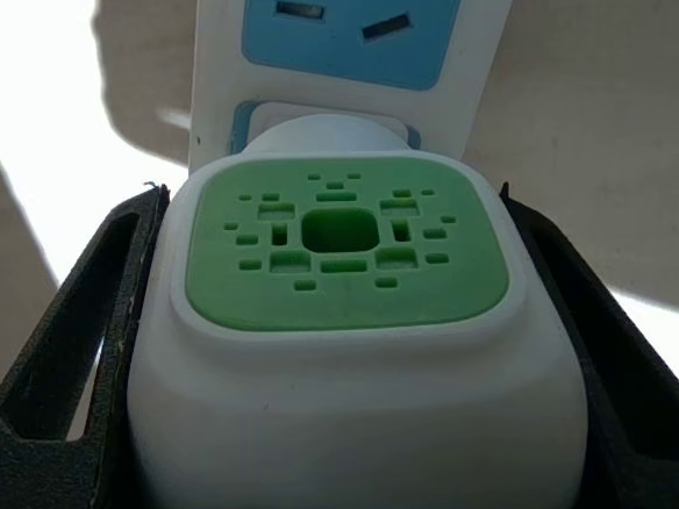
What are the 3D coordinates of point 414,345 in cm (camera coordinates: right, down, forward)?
(0.7, 0.9, 7.4)

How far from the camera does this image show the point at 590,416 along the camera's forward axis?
8.2 cm

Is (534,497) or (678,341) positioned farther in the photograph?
(678,341)

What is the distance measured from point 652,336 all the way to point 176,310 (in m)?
0.15

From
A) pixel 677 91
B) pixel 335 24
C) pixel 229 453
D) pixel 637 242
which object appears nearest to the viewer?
pixel 229 453

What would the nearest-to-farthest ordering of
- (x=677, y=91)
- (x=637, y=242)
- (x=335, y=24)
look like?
(x=335, y=24), (x=677, y=91), (x=637, y=242)

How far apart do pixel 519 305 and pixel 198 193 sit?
4.0 cm

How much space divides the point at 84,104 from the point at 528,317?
137mm

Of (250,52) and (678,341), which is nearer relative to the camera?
(250,52)

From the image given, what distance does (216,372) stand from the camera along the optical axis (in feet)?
0.24

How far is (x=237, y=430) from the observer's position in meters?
0.07

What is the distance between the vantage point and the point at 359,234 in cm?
9.0

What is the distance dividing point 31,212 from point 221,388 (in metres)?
0.16

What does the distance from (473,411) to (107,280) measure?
0.05 metres

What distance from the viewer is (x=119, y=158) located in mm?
190

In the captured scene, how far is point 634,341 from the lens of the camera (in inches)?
3.60

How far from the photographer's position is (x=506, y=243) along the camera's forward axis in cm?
8.6

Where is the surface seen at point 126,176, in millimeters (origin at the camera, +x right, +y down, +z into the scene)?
(-55, -20, 192)

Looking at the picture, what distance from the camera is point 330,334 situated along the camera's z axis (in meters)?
0.07

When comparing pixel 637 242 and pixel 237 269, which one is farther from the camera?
pixel 637 242

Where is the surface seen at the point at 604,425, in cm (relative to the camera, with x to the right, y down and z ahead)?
(2.6, 1.7, 7.9)

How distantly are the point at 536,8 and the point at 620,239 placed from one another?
5.7 centimetres

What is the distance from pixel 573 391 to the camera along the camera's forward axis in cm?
7.8
